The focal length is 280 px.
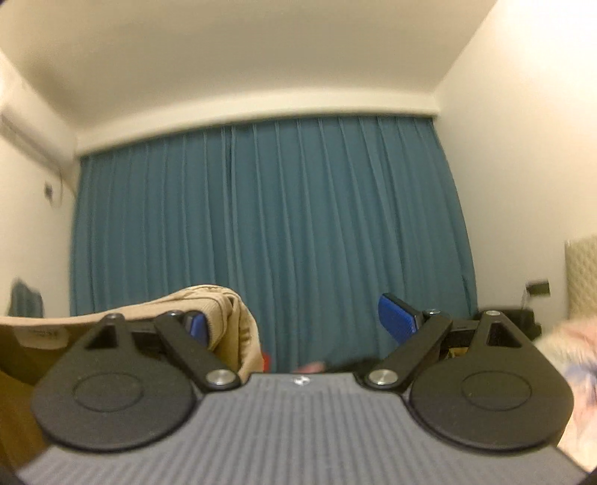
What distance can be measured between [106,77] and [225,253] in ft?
4.99

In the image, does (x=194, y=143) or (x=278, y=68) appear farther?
(x=194, y=143)

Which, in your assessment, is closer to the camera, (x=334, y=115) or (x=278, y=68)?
(x=278, y=68)

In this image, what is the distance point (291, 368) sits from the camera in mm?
1679

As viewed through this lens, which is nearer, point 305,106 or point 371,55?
point 371,55

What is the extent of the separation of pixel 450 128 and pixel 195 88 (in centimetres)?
197.0

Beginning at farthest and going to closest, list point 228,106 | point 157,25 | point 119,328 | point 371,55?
1. point 228,106
2. point 371,55
3. point 157,25
4. point 119,328

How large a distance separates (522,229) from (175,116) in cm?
252.1

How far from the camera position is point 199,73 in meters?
1.54

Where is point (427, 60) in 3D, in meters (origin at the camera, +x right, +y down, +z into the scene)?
(0.902, -1.255, 1.569)

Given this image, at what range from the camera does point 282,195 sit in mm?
1928

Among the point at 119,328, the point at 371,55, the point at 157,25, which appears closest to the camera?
the point at 119,328

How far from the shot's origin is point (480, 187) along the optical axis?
1687mm

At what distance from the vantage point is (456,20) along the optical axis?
1136mm

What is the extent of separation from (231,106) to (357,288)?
5.216 feet

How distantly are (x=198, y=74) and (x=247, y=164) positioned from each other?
76.0 centimetres

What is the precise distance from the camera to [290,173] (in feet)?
6.45

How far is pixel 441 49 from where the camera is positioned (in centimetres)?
143.0

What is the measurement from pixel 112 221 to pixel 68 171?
2.135 feet

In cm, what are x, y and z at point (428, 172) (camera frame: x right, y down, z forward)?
(99.6, -48.7, 201.4)

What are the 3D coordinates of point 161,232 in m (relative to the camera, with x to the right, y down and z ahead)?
(-1.039, -0.011, 1.843)

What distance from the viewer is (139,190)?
1.88 meters

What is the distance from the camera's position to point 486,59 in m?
1.24
